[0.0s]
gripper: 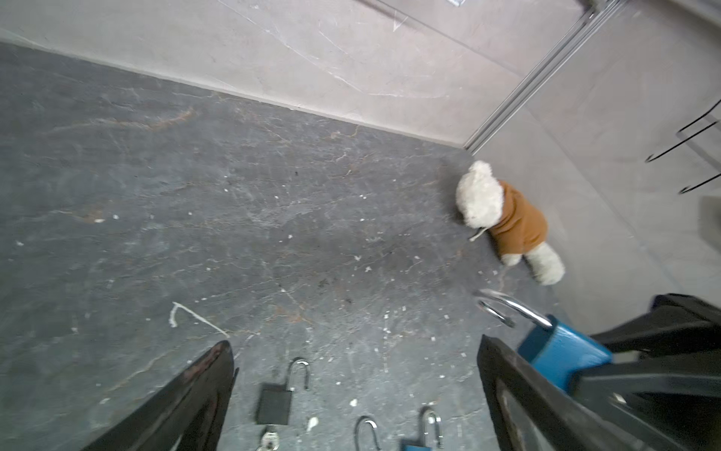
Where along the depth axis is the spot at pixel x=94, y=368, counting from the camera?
About 9.0 inches
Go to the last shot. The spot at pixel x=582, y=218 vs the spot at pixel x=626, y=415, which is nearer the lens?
The spot at pixel x=626, y=415
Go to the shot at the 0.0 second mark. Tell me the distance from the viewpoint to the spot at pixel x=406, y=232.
About 19.5 inches
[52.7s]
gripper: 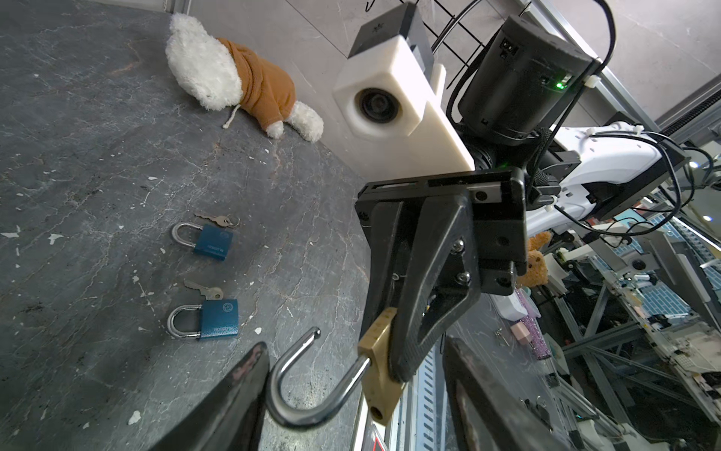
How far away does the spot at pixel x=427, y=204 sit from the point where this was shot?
About 5.2 inches
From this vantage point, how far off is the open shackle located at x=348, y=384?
About 3.4 inches
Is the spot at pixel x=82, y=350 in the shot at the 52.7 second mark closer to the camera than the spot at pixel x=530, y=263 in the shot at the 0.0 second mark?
Yes
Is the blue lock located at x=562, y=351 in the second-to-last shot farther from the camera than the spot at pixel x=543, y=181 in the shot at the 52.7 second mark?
No
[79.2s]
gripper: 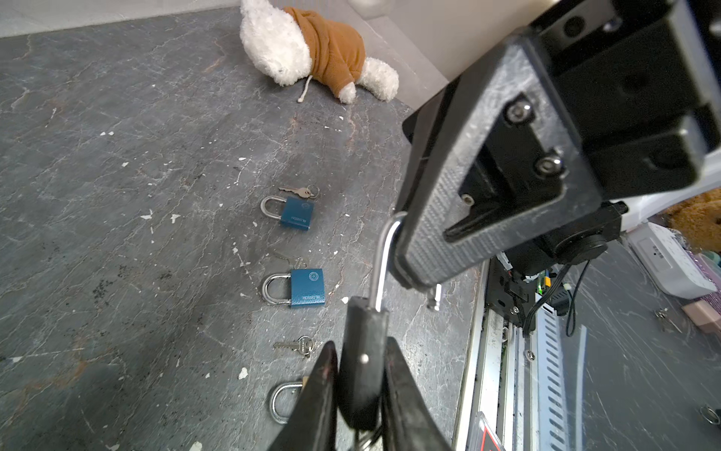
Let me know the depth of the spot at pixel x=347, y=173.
About 15.7 inches
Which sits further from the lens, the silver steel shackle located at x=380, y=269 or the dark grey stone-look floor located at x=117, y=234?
The dark grey stone-look floor
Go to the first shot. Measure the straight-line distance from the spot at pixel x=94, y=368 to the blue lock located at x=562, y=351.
About 14.4 inches
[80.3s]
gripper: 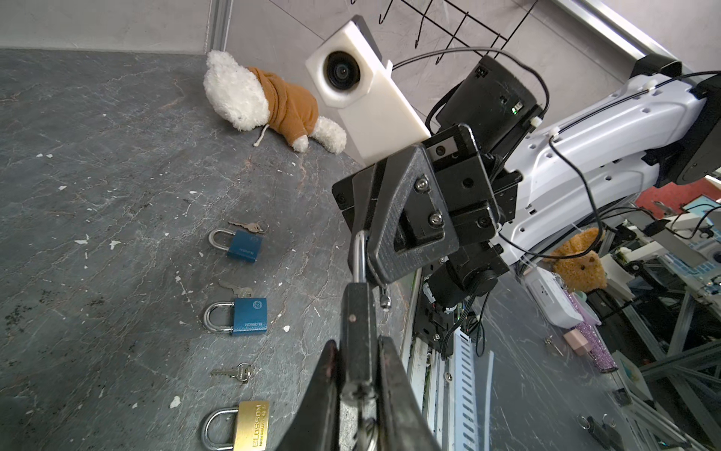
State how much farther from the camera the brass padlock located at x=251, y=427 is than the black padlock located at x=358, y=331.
About 5.3 inches
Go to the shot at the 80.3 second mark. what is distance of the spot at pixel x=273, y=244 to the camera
About 14.6 inches
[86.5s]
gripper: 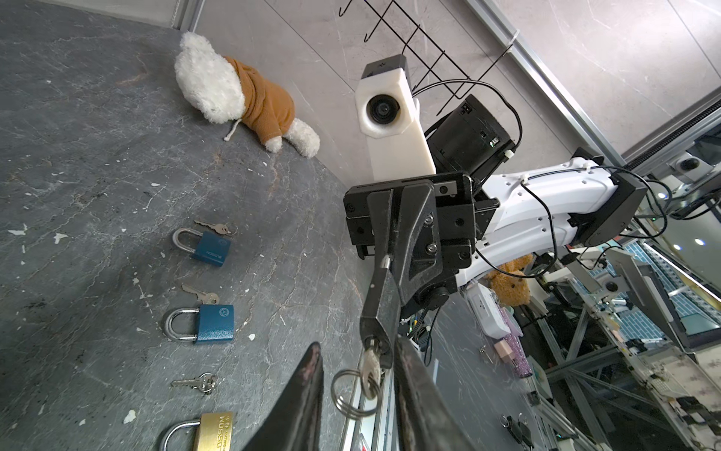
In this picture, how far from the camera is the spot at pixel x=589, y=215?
About 13.9 inches
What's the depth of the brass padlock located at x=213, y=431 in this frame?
About 8.6 inches
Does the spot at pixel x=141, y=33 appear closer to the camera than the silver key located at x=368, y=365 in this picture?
No
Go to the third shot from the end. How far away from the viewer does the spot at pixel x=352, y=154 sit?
About 16.8 inches
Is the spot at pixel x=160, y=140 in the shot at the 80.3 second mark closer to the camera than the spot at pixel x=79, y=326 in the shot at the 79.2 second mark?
No
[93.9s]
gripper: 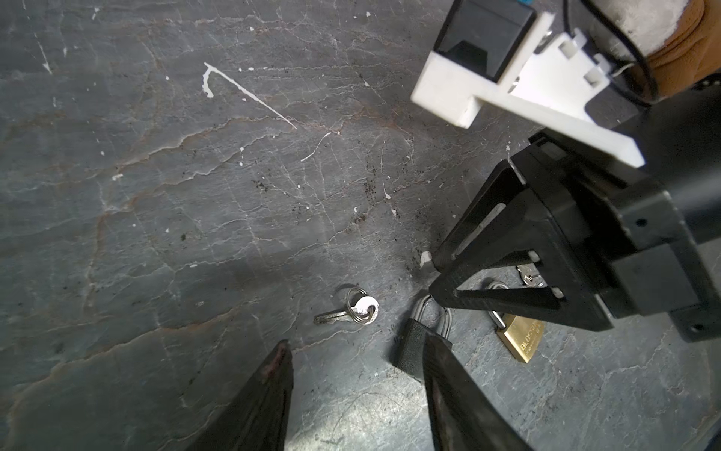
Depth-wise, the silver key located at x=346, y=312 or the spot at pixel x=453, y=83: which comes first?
The spot at pixel x=453, y=83
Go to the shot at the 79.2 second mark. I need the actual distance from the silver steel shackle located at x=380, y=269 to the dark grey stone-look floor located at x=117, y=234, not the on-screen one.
About 11.6 inches
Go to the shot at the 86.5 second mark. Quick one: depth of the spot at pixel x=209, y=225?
About 13.6 inches
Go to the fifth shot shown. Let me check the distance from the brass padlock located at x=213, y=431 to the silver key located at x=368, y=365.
About 8.3 inches
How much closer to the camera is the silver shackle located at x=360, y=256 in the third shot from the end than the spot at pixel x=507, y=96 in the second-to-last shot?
18.7 inches
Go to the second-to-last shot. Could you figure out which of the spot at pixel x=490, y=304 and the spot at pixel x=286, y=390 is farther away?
The spot at pixel x=490, y=304
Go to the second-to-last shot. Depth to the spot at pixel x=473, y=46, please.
About 21.8 inches
